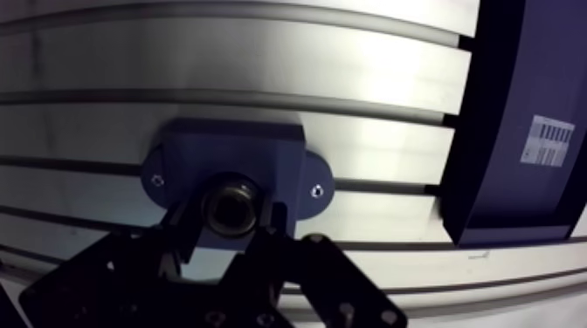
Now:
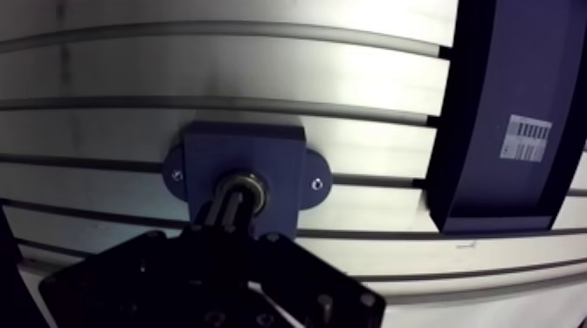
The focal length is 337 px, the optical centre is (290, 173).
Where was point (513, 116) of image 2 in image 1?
[536, 117]
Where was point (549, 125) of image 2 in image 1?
[572, 127]
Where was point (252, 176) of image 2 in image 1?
[243, 182]
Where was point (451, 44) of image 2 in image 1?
[473, 34]
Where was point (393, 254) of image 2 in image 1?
[400, 266]
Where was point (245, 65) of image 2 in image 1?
[236, 53]
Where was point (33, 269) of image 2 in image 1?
[14, 276]
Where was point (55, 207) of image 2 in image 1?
[31, 211]
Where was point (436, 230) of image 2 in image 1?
[449, 241]
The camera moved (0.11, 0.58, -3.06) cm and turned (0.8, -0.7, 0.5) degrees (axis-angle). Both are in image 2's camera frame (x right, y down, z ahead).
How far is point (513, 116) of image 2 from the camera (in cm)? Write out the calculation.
Same point in image 1: (536, 117)
Lens distortion: too large to triangulate
Estimated depth ≈ 21.0 cm
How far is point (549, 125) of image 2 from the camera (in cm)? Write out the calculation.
Same point in image 1: (572, 127)
Lens distortion: too large to triangulate
Estimated depth ≈ 21.2 cm
